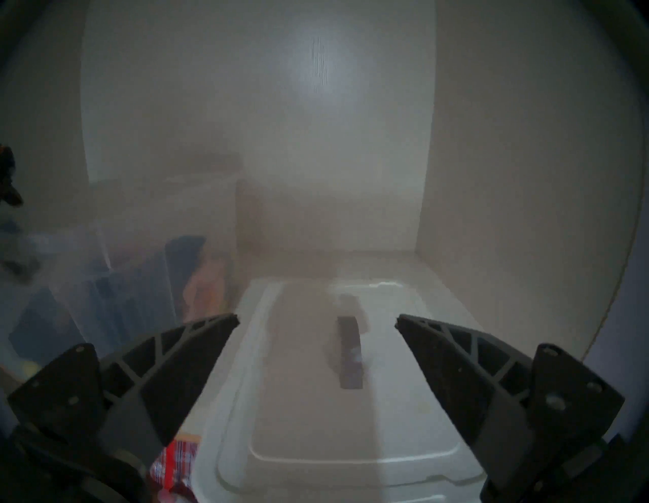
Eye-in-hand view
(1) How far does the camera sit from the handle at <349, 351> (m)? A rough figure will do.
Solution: 0.30 m
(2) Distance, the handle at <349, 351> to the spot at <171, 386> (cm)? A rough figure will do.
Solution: 27 cm
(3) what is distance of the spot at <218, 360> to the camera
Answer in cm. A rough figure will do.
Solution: 31 cm
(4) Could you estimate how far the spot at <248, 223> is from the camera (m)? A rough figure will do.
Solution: 0.67 m
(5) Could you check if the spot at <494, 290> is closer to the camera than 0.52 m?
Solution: Yes
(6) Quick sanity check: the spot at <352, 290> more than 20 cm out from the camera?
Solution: Yes
